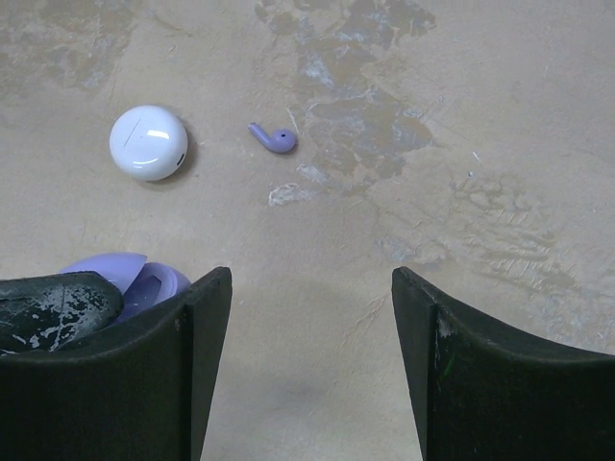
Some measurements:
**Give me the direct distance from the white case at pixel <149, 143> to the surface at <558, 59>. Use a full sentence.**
From the white case at pixel <149, 143> to the surface at <558, 59> it is 279 mm.

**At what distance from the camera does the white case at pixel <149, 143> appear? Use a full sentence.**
In camera coordinates, the white case at pixel <149, 143> has a depth of 237 mm.

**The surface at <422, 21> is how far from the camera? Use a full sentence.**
The estimated depth of the surface at <422, 21> from the camera is 261 mm.

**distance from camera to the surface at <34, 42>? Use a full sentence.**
In this image, the depth of the surface at <34, 42> is roughly 273 mm.

